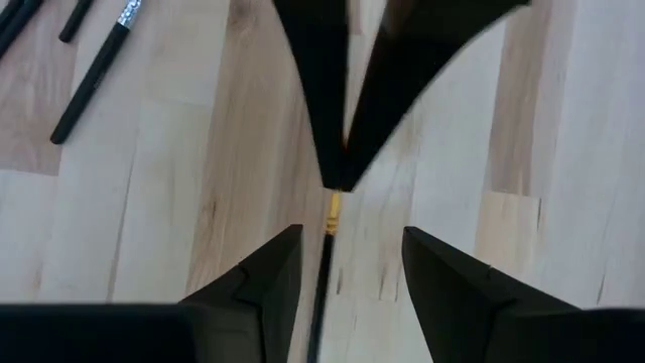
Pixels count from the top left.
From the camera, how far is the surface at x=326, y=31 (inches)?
2.9
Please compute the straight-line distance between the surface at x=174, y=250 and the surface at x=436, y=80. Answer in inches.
7.7
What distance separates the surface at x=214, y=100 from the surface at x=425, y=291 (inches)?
6.7
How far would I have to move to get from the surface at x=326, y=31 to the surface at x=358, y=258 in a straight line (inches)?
6.1
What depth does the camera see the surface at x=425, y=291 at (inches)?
3.4
